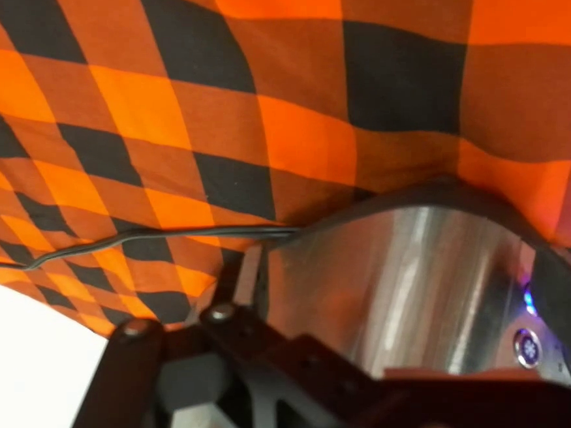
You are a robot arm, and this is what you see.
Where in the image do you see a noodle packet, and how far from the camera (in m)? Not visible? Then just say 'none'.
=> none
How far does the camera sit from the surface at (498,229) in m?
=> 0.163
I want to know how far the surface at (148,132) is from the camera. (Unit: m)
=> 0.260
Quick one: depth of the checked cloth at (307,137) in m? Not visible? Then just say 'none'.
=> 0.213
